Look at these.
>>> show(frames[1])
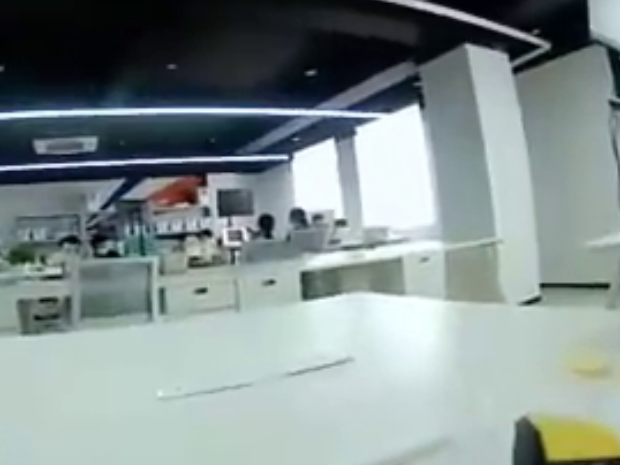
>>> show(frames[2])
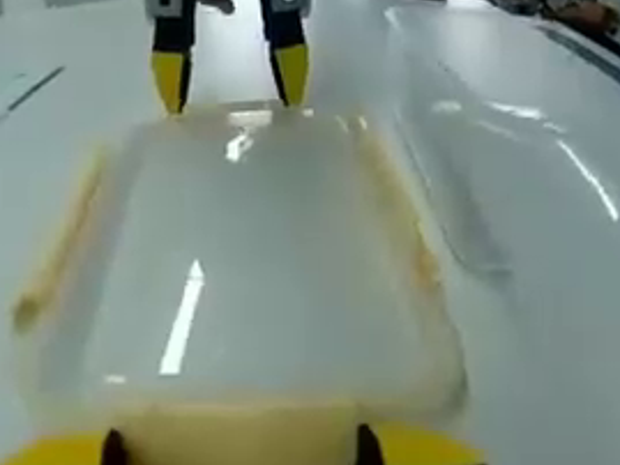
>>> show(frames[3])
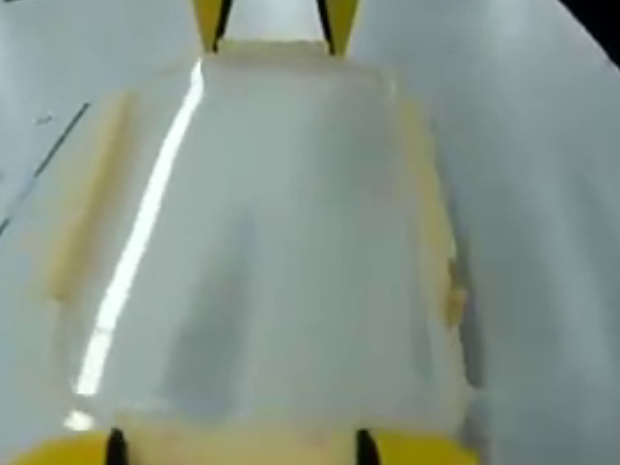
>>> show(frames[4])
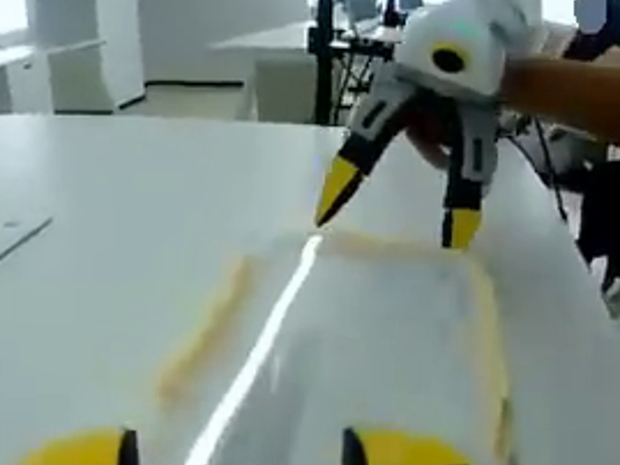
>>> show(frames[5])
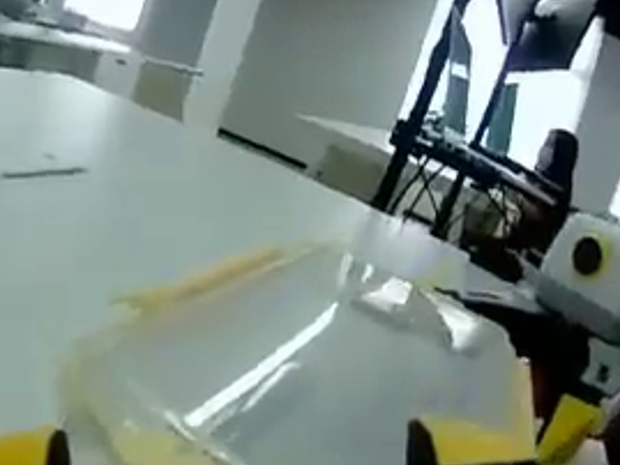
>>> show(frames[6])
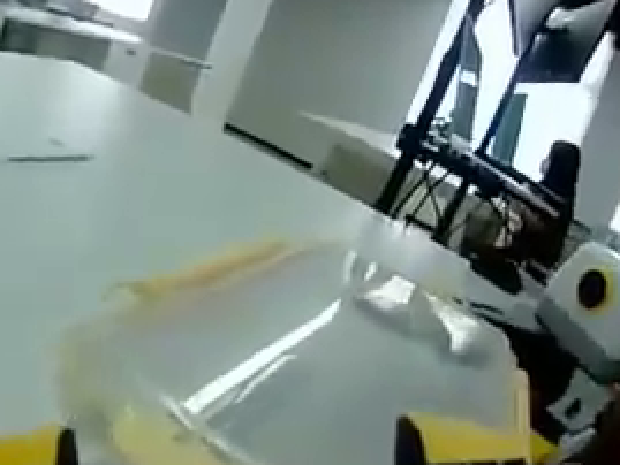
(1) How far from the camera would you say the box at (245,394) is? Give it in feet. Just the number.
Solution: 0.8
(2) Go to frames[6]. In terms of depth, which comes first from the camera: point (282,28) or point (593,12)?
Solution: point (593,12)
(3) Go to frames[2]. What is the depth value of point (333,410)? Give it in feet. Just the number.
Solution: 0.4
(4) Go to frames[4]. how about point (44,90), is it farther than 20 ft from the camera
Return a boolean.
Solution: false
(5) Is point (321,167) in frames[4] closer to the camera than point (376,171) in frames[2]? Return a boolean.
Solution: false
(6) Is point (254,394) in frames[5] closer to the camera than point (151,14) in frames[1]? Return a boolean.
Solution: true
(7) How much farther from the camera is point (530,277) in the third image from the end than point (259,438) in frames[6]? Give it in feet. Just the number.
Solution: 0.7
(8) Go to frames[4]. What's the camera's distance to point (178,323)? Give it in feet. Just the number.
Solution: 1.1
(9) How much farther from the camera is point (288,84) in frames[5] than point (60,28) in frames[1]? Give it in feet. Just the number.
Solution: 6.0
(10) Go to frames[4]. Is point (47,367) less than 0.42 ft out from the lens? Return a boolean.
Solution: false
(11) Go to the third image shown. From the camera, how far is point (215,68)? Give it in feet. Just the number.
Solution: 0.8
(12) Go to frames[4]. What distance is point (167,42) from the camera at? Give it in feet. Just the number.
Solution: 15.7
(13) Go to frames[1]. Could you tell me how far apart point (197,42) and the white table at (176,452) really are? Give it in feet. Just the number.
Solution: 13.4
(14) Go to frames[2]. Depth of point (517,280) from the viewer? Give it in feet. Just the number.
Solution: 0.6
